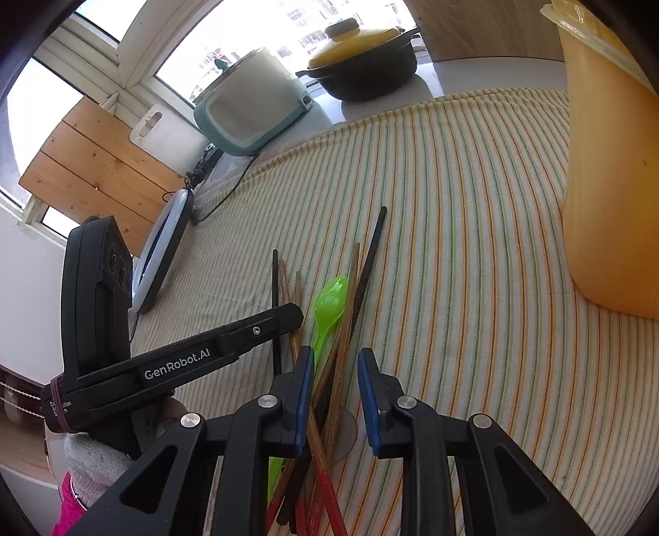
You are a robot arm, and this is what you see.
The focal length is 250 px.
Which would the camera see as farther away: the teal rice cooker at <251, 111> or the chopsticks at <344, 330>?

The teal rice cooker.

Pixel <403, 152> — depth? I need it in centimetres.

20.3 cm.

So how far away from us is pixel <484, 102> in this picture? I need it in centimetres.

17.1 cm.

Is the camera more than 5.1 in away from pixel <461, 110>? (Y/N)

Y.

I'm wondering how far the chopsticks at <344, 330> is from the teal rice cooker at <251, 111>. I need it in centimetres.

36.4 cm.

